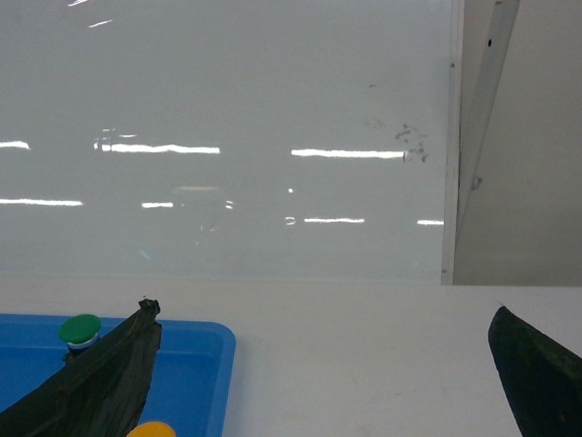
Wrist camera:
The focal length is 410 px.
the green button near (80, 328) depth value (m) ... 0.377
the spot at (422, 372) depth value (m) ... 0.449
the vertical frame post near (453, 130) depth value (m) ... 0.598
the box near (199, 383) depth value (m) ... 0.418
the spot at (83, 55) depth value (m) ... 0.570
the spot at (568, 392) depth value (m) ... 0.074
